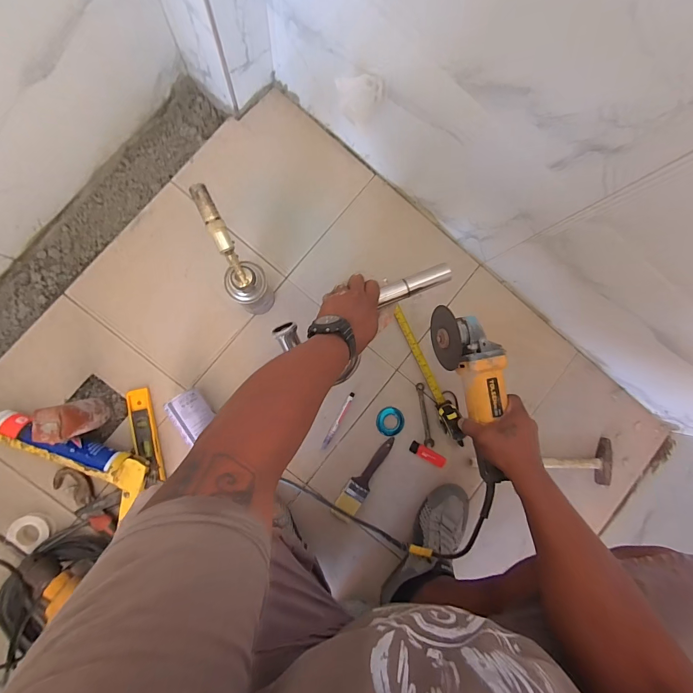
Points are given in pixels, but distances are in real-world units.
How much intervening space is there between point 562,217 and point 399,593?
0.697 m

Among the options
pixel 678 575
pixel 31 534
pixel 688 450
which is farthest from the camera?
pixel 688 450

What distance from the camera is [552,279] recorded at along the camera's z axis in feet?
2.191

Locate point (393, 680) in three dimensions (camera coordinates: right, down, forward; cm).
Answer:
(3.1, 21.7, 22.7)

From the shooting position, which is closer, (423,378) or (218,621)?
(218,621)

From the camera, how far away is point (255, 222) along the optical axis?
2.380 ft

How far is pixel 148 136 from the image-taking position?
71.9 centimetres

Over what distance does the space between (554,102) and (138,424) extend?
813mm

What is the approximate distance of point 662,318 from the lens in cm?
56.2

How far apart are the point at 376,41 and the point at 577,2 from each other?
0.882 feet

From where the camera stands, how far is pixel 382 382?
74.5cm

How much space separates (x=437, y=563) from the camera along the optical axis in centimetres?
63.4

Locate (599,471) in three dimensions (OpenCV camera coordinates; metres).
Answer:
(0.567, 0.279, 0.783)

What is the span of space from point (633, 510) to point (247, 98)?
1.198 m

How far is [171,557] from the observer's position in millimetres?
194

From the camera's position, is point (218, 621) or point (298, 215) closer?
point (218, 621)

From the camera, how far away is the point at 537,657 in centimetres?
26.8

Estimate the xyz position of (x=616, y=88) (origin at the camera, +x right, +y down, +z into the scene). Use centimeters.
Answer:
(27.2, -26.1, 35.3)

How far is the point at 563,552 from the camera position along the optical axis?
400 mm

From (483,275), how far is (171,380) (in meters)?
0.696

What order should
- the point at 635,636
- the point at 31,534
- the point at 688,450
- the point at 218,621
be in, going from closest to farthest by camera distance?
1. the point at 218,621
2. the point at 635,636
3. the point at 31,534
4. the point at 688,450

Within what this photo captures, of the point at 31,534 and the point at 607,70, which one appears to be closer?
the point at 607,70

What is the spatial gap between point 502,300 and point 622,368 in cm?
28.2
